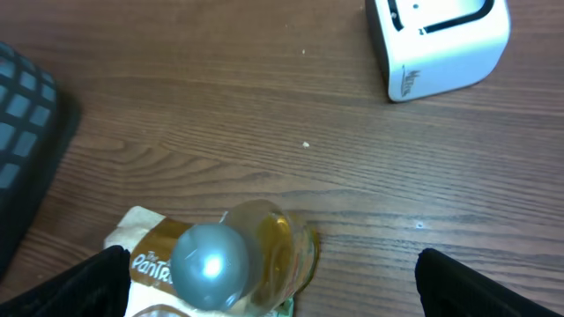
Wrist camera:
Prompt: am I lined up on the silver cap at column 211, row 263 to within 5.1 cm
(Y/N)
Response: Y

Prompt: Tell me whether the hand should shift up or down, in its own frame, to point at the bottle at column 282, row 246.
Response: down

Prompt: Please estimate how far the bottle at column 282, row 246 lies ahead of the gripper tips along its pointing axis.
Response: 0.038 m

